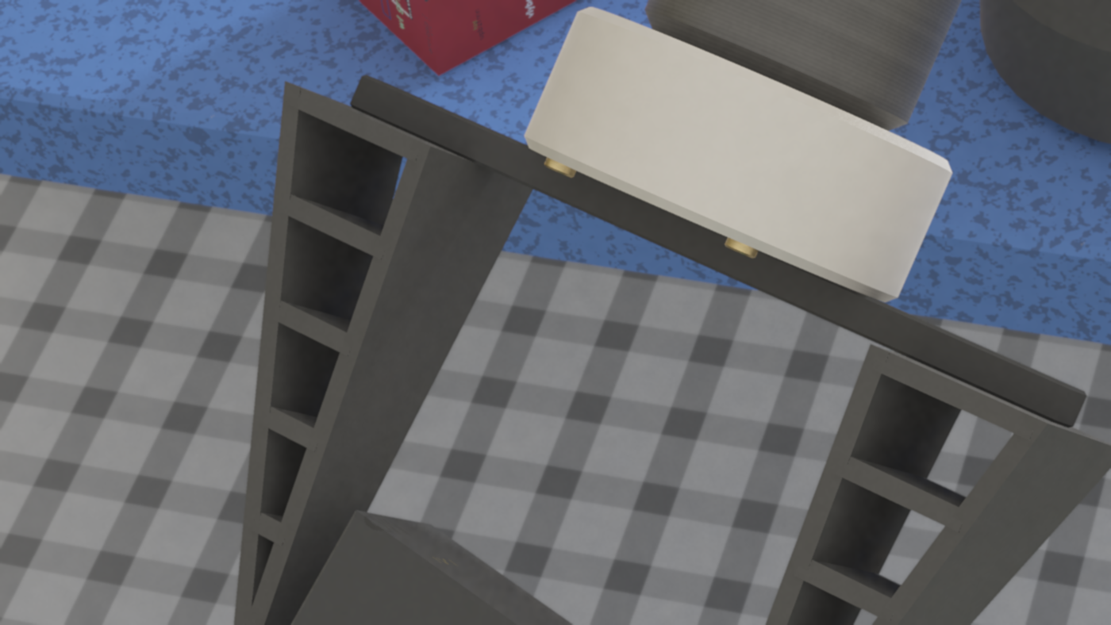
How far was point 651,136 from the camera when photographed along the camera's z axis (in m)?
0.529

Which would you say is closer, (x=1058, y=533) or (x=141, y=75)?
(x=141, y=75)

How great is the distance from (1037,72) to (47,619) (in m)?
1.080

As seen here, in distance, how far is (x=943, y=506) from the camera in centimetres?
51.7

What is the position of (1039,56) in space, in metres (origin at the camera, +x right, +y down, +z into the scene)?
(0.104, -0.055, 0.763)

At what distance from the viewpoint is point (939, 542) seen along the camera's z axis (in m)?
0.517

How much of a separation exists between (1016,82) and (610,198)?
0.236 metres

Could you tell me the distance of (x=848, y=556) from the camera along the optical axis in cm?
53.9

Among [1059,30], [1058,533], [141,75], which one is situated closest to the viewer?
[1059,30]

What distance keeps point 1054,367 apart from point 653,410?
20.5 cm

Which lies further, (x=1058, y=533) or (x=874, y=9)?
(x=1058, y=533)

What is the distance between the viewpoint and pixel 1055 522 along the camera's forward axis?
0.540 meters

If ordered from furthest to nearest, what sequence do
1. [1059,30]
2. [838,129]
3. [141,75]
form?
[141,75] → [1059,30] → [838,129]

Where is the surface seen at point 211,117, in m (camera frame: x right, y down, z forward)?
(-0.078, -0.044, 0.807)

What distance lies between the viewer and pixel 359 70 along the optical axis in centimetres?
81.3

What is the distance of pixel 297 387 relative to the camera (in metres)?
0.584

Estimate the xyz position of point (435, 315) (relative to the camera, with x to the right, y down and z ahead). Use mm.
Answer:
(-20, 0, 584)

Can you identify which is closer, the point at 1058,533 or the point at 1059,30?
the point at 1059,30

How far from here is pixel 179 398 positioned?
73.18 inches

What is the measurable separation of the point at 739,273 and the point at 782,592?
52 millimetres

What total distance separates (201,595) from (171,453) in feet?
0.321

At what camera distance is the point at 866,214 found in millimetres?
534

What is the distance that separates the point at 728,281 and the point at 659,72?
0.265m
